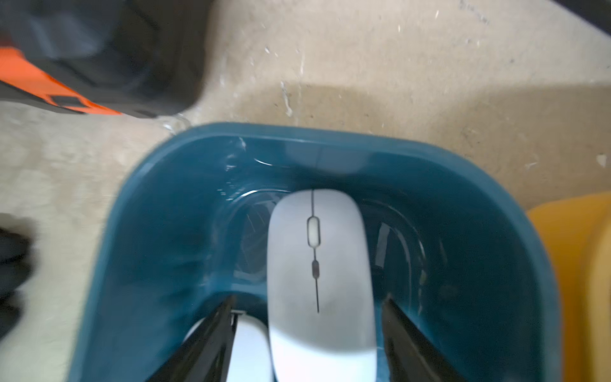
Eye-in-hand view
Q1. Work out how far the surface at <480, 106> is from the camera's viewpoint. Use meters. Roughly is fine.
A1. 0.14

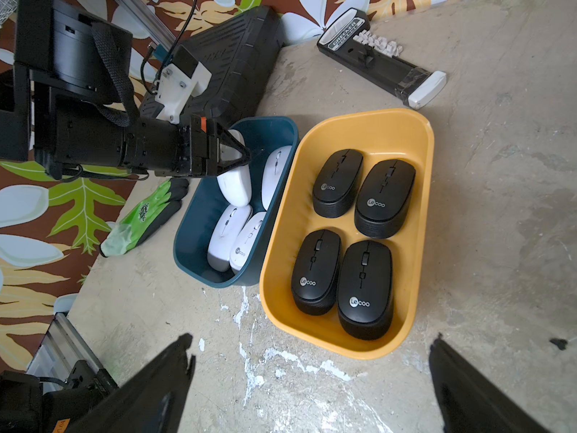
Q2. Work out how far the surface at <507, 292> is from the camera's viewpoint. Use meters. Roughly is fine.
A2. 0.21

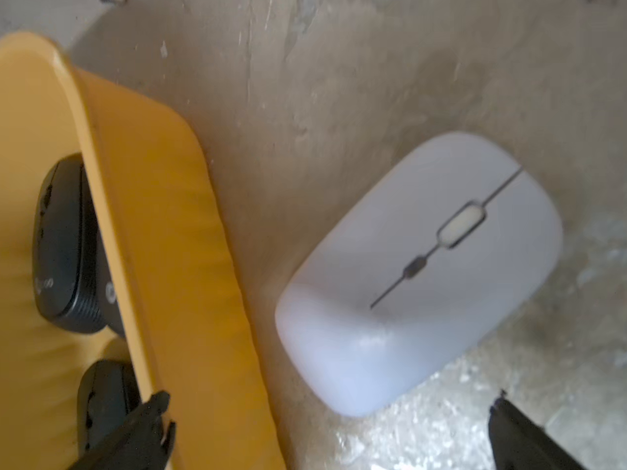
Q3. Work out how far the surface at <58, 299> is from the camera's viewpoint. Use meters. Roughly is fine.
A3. 0.18

